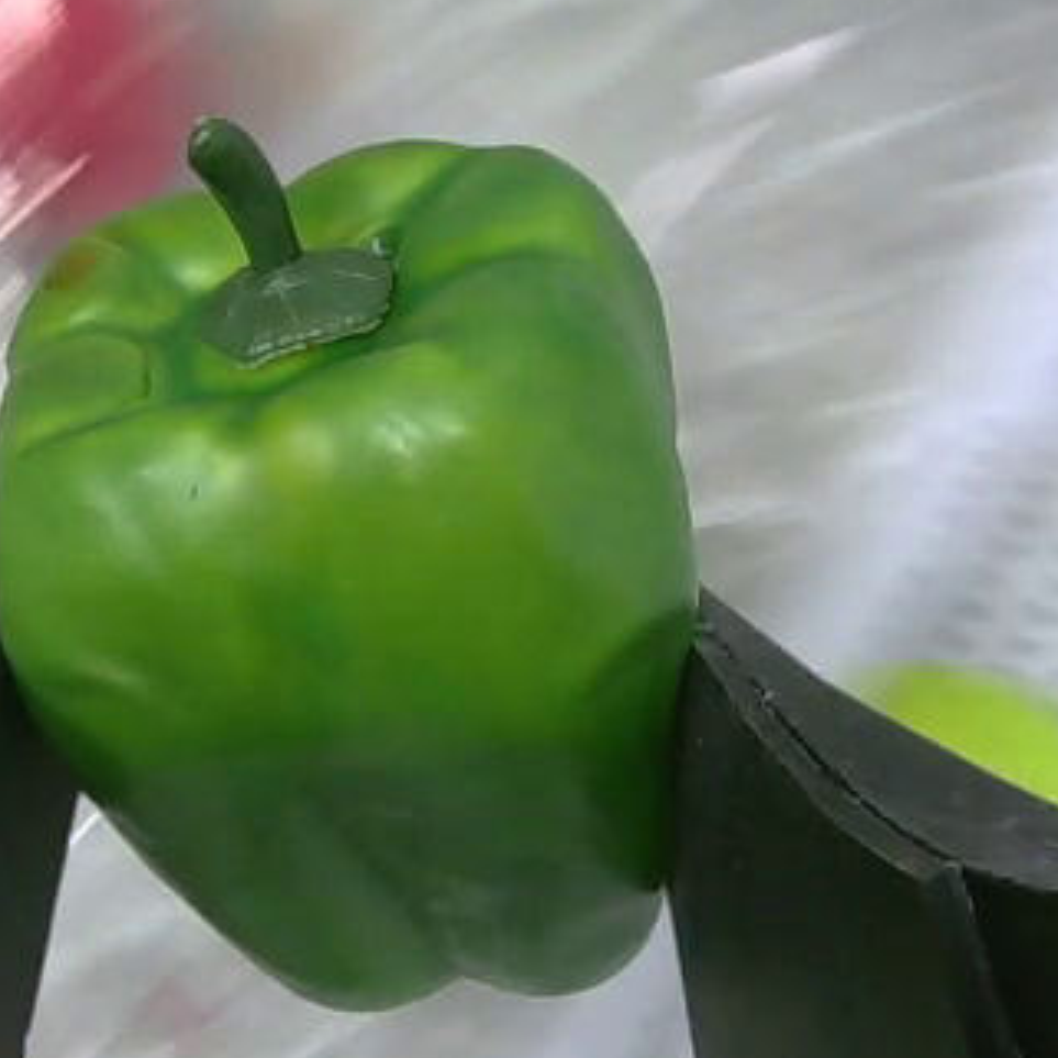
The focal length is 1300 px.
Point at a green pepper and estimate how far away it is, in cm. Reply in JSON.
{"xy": [344, 529], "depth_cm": 10.4}
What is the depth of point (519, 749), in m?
0.116
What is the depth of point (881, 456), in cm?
34.2
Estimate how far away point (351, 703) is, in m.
0.111
